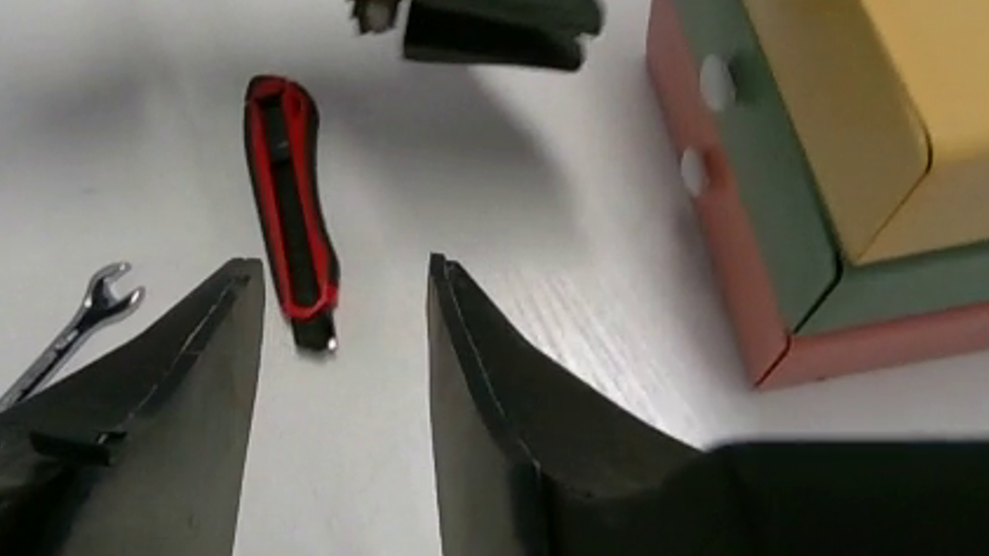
Based on this wrist cam shot, is the silver wrench at <104, 306> left of where the TCP is now?
A) Yes
B) No
Answer:
A) Yes
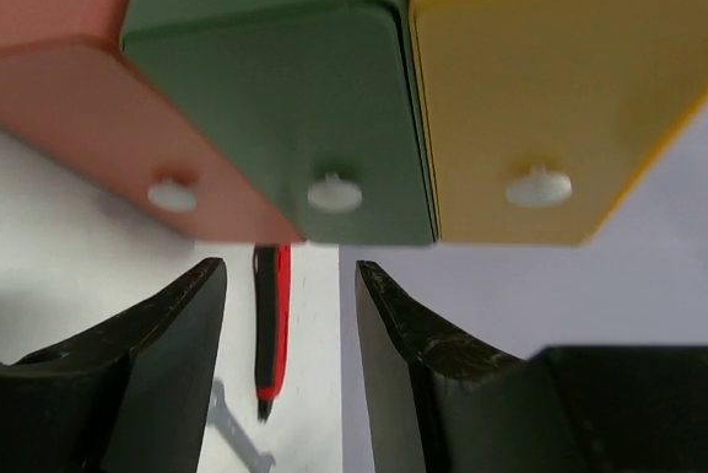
Based on this wrist cam shot, is the silver wrench at <221, 419> left of where the TCP is now?
A) Yes
B) No
Answer:
A) Yes
